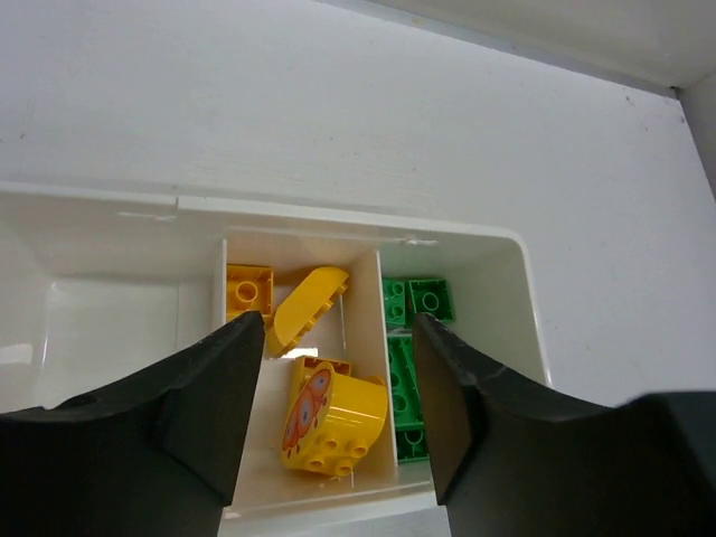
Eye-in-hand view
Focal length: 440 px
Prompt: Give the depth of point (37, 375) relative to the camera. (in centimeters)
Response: 23.1

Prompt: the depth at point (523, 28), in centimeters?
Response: 47.6

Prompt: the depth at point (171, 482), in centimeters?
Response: 7.6

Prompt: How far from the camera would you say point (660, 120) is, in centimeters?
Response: 55.5

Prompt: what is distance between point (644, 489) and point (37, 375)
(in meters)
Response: 0.279

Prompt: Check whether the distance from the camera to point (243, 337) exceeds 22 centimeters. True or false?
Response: false

